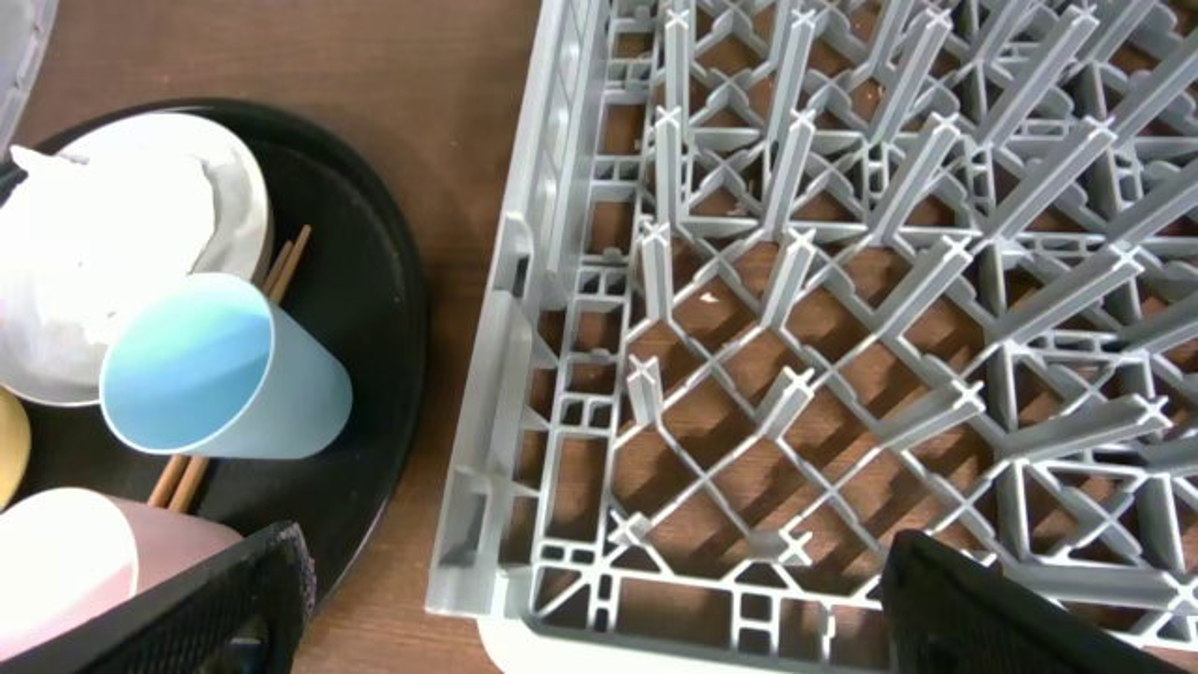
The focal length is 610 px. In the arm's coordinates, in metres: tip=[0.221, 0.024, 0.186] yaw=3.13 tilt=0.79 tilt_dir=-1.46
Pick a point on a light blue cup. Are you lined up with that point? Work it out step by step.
Light blue cup: pixel (221, 382)
Spot straight below the gripper: (647, 561)
Error right in the picture: about -0.201 m
Error up in the picture: about 0.079 m
Picture right, in the arm's axes = (cos(yaw), sin(yaw)) = (cos(3.13), sin(3.13)) = (-1.000, 0.012)
Picture up, in the arm's axes = (-sin(yaw), cos(yaw)) = (-0.012, -1.000)
Move = error right * picture right + error up * picture up = -0.201 * (-1.000, 0.012) + 0.079 * (-0.012, -1.000) = (0.200, -0.081) m
Target = tip + move = (0.221, 0.024) + (0.200, -0.081) = (0.421, -0.057) m
Distance to move = sqrt(0.200^2 + (-0.081)^2) = 0.216 m
Lined up (within 0.02 m)? 0.216 >= 0.02, so no
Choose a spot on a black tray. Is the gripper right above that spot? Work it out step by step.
Black tray: pixel (356, 300)
Spot straight below the gripper: (647, 561)
Error right in the picture: about -0.159 m
Error up in the picture: about 0.136 m
Picture right, in the arm's axes = (cos(yaw), sin(yaw)) = (cos(3.13), sin(3.13)) = (-1.000, 0.012)
Picture up, in the arm's axes = (-sin(yaw), cos(yaw)) = (-0.012, -1.000)
Move = error right * picture right + error up * picture up = -0.159 * (-1.000, 0.012) + 0.136 * (-0.012, -1.000) = (0.157, -0.138) m
Target = tip + move = (0.221, 0.024) + (0.157, -0.138) = (0.378, -0.114) m
Distance to move = sqrt(0.157^2 + (-0.138)^2) = 0.209 m
Lined up (within 0.02 m)? 0.209 >= 0.02, so no
